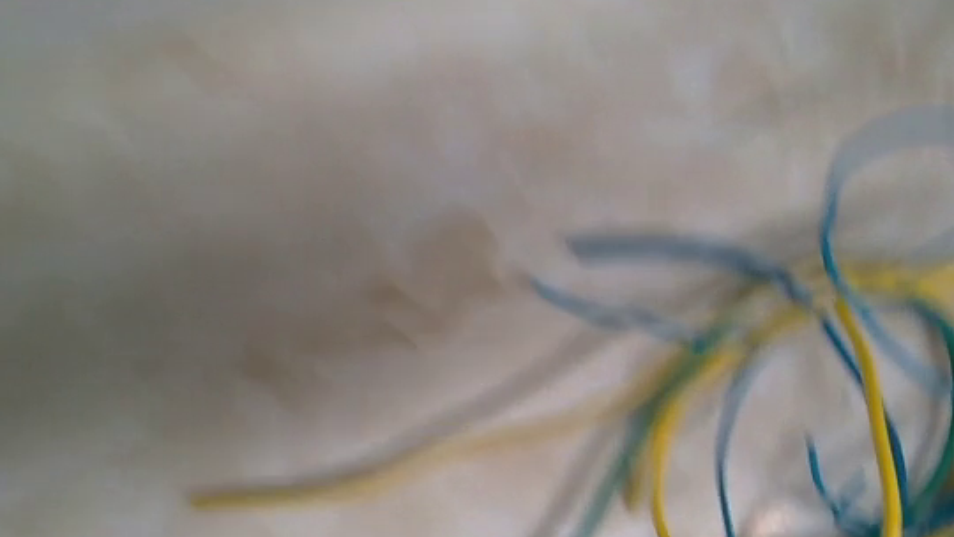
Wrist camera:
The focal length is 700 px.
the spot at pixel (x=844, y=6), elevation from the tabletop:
0in
